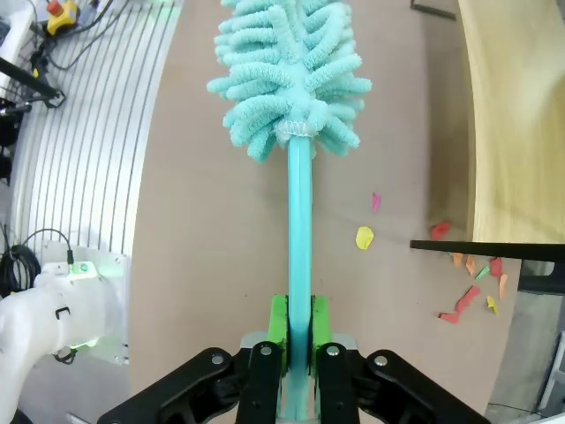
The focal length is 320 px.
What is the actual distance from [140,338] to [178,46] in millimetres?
476

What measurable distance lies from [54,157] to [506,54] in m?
0.83

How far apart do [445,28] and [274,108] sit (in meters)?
0.44

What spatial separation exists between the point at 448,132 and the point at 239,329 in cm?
39.0

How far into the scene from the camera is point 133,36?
57.6 cm

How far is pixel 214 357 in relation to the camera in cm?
10.0

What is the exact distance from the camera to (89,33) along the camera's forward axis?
0.61 metres

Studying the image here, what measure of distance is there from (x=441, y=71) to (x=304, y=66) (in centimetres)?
36.7

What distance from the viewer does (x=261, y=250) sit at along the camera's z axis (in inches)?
16.73

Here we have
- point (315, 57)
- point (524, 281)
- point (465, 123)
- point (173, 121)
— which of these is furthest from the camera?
point (524, 281)

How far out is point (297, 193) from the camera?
0.13 meters

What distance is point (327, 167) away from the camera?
0.41 metres

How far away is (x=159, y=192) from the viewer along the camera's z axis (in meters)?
0.46

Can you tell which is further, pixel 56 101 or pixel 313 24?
pixel 56 101

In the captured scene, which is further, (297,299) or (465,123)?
(465,123)

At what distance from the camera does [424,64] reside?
385 millimetres

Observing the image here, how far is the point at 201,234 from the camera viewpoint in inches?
17.51

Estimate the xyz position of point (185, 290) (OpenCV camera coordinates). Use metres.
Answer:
(-0.129, 0.099, 0.448)

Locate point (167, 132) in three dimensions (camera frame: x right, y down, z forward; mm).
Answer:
(-163, -135, 459)

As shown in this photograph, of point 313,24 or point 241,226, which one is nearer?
point 313,24

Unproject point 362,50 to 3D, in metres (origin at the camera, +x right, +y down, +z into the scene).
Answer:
(0.124, -0.242, 0.404)

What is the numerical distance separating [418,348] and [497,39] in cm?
37.6

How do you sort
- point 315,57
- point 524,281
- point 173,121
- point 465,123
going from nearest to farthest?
point 315,57, point 465,123, point 173,121, point 524,281
